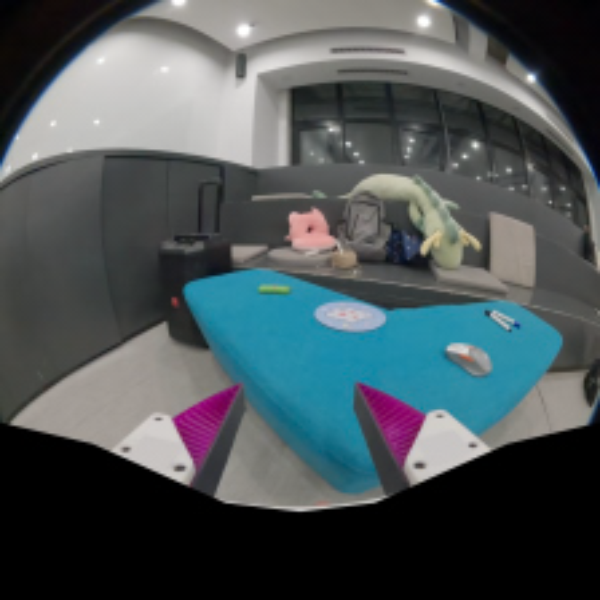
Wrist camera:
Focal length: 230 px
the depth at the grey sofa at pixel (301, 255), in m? 1.342 metres.
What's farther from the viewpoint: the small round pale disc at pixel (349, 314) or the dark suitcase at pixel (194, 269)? The dark suitcase.
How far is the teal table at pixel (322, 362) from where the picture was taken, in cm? 44.6 centimetres.
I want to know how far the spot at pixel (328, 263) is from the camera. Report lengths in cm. 133.6 centimetres.
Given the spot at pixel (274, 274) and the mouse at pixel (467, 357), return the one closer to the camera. The mouse at pixel (467, 357).
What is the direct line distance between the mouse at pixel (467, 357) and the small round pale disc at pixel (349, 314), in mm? 353 millimetres.
